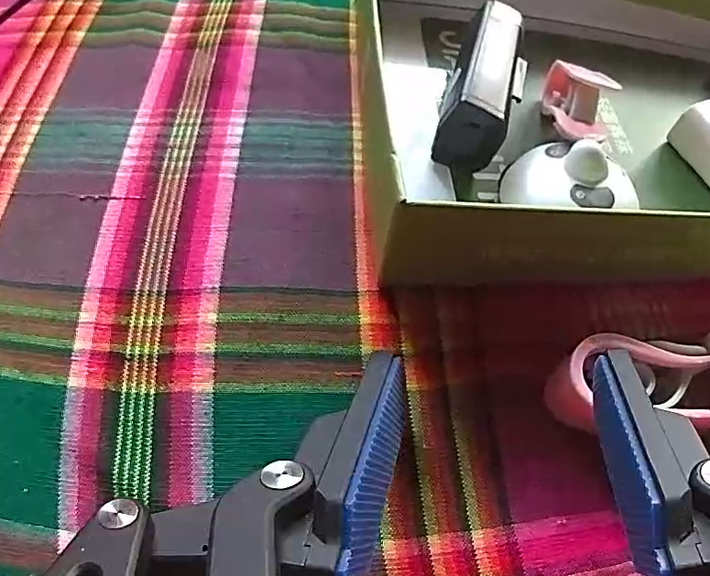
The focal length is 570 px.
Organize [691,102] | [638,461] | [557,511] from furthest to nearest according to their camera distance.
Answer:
[691,102] > [557,511] > [638,461]

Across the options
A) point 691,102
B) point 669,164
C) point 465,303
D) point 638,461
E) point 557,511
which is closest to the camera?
point 638,461

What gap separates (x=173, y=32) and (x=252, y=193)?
3.59 inches

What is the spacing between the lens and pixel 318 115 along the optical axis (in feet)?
0.600

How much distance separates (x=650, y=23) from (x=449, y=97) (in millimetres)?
144

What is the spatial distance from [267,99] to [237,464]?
0.392ft

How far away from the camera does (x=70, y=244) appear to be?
0.487 feet

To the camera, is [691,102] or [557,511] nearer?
[557,511]

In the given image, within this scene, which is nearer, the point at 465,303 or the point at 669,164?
the point at 465,303

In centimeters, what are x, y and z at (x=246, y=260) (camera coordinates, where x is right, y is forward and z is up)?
(-3.0, 15.2, 0.7)

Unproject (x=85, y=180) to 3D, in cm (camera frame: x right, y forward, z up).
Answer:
(-8.6, 16.0, 3.0)

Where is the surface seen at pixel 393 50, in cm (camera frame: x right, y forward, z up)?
(1.2, 20.4, 9.1)

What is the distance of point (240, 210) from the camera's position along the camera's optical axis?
0.160 metres

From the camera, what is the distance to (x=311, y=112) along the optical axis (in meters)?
0.183

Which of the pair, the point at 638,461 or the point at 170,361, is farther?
the point at 170,361

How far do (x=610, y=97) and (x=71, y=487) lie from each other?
0.233 metres

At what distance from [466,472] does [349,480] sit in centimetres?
5.3

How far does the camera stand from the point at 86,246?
0.149 m

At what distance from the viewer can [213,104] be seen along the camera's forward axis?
0.594 feet

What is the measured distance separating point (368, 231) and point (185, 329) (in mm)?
58

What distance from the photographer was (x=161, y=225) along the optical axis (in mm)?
155

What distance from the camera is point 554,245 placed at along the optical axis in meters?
0.137

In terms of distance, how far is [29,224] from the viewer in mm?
150
